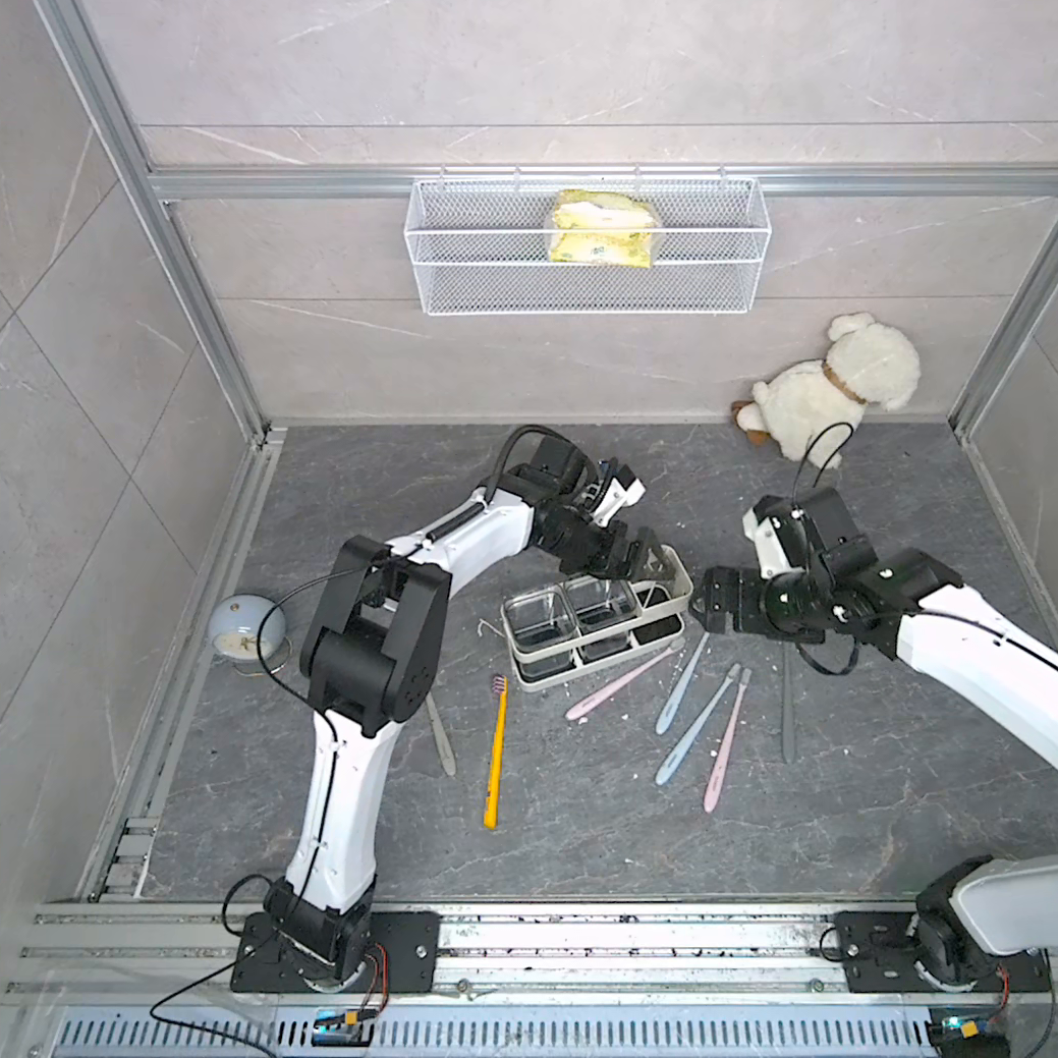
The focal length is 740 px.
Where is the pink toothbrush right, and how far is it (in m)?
(719, 759), 0.876 m
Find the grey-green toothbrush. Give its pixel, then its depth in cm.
(441, 733), 89.4 cm
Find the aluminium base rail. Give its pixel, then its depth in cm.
(96, 982), 74.2 cm
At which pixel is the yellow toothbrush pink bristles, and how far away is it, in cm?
(491, 818), 83.2 cm
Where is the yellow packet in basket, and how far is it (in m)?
(597, 227), 0.891 m
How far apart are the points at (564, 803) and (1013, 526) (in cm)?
82.1
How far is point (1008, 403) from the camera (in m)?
1.201
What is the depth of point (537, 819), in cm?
83.7
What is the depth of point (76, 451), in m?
0.837
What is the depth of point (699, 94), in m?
0.863
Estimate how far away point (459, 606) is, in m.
1.017
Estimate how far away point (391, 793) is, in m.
0.861
